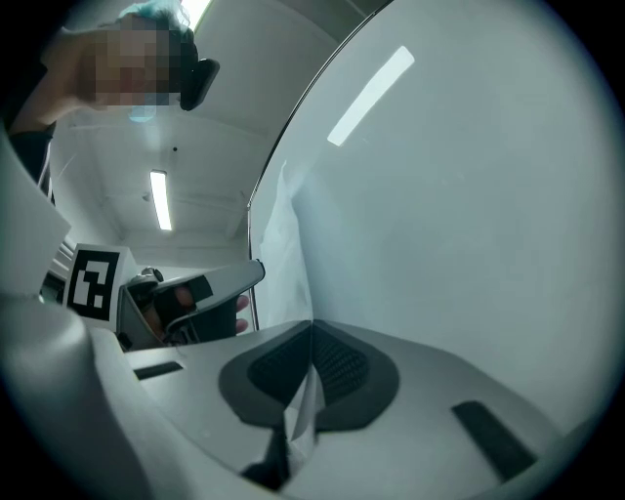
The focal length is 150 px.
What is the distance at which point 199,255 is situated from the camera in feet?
8.978

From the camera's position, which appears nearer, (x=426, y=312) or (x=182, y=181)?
(x=426, y=312)

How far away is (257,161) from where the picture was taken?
1.899 m

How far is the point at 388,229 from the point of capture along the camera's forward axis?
0.097 m

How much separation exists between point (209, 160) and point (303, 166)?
2.292 m

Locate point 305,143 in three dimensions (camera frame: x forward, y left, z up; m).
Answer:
(0.200, 0.011, 0.163)

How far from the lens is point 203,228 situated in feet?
8.959

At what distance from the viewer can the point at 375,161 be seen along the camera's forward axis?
0.105m

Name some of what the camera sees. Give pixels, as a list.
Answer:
- whiteboard [470,194]
- paper [292,255]

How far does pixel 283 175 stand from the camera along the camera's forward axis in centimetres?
25.2

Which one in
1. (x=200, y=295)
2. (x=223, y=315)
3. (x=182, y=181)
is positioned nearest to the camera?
(x=200, y=295)

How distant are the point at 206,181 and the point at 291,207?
2527 millimetres

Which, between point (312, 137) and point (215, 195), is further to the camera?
point (215, 195)

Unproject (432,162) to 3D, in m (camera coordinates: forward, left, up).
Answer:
(0.070, -0.076, 0.054)

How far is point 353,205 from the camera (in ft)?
0.405

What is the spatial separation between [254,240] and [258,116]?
188.0 centimetres

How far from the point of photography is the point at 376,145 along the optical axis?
104 mm

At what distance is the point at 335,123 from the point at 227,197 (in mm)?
2749
